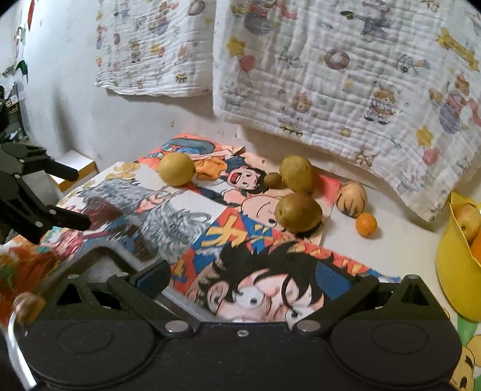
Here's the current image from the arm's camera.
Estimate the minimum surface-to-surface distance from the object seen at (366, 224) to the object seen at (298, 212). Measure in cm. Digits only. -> 6.4
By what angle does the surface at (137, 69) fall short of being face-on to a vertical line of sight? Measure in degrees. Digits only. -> 90
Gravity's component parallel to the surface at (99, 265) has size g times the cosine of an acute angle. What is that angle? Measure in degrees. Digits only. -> 88
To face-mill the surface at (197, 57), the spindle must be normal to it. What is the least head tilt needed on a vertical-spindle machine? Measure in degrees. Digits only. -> 88
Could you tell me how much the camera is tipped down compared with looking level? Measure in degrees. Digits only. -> 38
